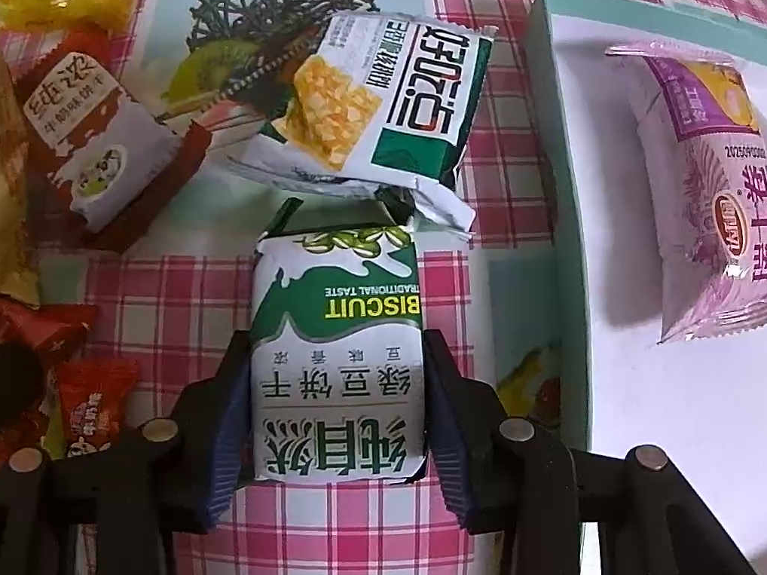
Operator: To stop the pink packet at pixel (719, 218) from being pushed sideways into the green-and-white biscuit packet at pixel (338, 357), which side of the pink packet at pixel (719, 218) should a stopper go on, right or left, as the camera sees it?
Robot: left
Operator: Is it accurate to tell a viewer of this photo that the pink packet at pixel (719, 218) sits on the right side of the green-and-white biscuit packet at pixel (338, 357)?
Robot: yes
